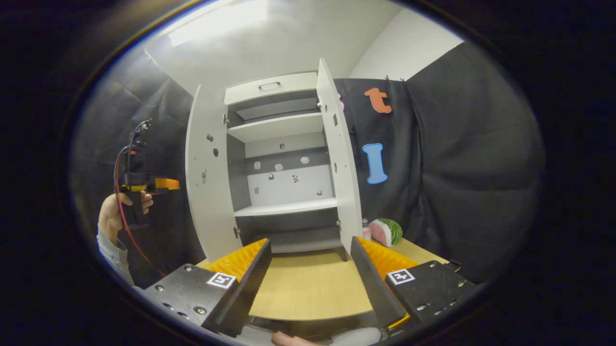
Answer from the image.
Question: how far away is the surface at 441,183 from the camera in this shot
Reply in plain English.
Answer: Approximately 79.7 centimetres.

Question: Compute the norm of the vector from the surface at 263,84 to the surface at 209,133. Reply in plain English.
Answer: It's about 42.0 centimetres.

Question: From where the camera stands, is the surface at 209,133 or the surface at 359,116 closer? Reply in plain English.
Answer: The nearer one is the surface at 209,133.

Question: closer to camera: the surface at 263,84 or the surface at 316,273? Reply in plain English.
Answer: It looks like the surface at 316,273 is nearer.

Question: For this image, determine the depth of the surface at 225,173. Reply in plain English.
Answer: The camera is 61.2 centimetres from the surface at 225,173.

